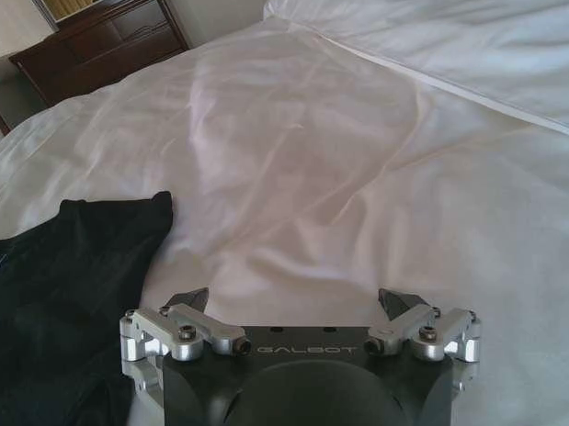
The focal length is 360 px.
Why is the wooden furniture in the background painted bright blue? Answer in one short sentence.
It isn't bright blue; the wooden furniture is dark brown.
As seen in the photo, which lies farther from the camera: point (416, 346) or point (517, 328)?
Probably point (517, 328).
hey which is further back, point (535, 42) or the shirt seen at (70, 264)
The shirt seen at (70, 264), it's more distant.
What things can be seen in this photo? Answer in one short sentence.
A bed with white bedding, a dark garment, a brown wooden piece of furniture and a robot gripper are in view.
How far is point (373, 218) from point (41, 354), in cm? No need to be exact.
They're about 27 cm apart.
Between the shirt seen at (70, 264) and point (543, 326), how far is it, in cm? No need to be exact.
The distance is about 41 cm.
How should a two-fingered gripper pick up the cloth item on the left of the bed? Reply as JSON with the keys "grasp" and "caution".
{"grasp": "pinch a raised fold or edge of the fabric and lift slowly", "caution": "avoid catching the bedding underneath"}
